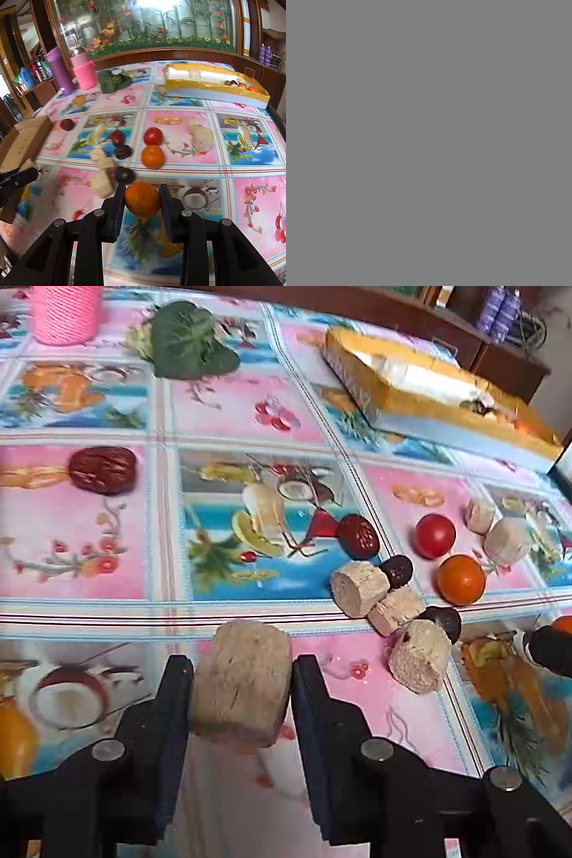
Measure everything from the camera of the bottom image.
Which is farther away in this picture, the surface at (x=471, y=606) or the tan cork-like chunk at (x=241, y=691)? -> surface at (x=471, y=606)
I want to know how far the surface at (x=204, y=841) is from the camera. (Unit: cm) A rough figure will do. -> 14
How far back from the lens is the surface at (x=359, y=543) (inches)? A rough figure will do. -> 10
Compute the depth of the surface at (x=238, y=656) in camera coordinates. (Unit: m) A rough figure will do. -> 0.12
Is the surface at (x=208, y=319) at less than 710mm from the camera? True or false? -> true
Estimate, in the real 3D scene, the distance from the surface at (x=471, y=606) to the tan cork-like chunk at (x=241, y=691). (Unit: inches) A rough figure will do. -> 8
